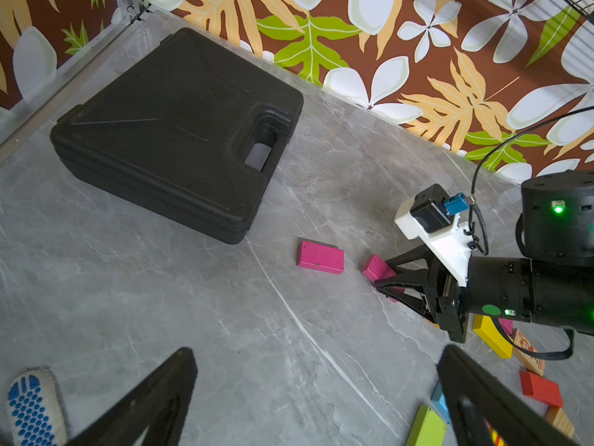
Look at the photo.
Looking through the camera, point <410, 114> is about 54.7 cm away.
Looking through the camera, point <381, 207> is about 41.1 cm away.
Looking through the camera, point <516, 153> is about 57.1 cm away.
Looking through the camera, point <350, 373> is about 28.4 cm away.
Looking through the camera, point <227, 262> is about 29.5 cm away.
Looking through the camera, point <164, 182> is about 24.5 cm away.
